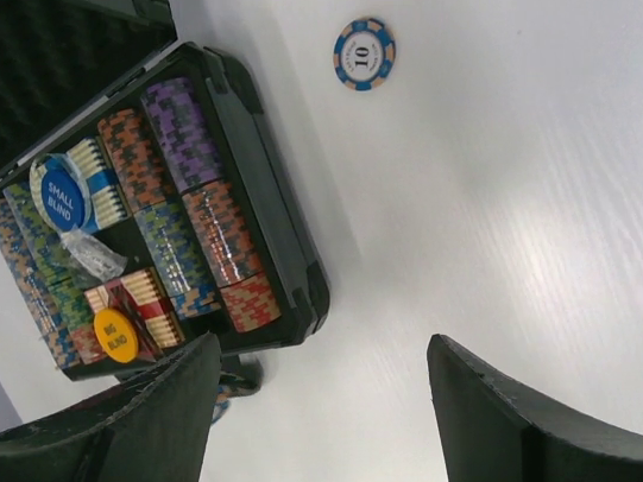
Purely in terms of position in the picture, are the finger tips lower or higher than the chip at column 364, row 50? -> Lower.
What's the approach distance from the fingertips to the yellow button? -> 13.2 centimeters.
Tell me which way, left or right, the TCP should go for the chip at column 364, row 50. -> Right.
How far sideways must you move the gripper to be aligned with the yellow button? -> 17.7 centimeters to the left.
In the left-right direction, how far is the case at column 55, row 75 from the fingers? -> 18.7 centimeters to the left.
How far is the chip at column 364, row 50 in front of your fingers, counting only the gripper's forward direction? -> 21.1 centimeters.
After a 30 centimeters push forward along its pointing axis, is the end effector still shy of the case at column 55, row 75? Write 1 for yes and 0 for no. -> 0
